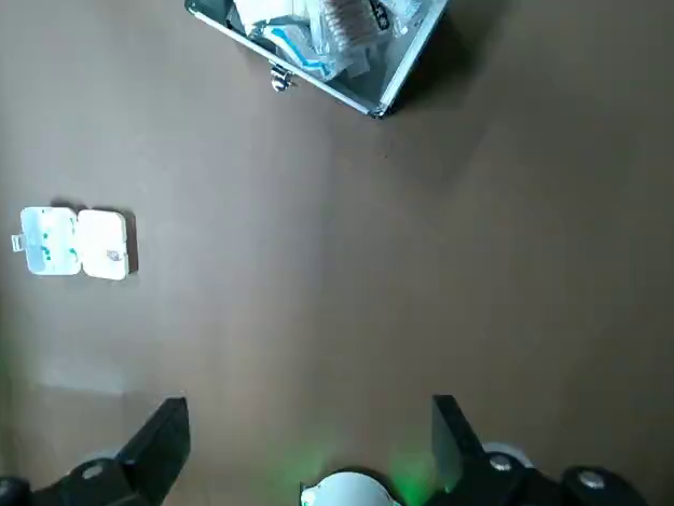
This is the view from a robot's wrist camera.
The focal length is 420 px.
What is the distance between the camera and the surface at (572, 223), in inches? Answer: 22.6
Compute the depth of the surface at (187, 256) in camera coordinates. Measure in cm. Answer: 66.5
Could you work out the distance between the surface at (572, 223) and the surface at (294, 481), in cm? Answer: 64.4
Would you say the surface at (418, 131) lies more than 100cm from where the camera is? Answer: nope
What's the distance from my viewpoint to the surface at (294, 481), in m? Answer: 0.767
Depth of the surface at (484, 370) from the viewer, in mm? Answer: 654
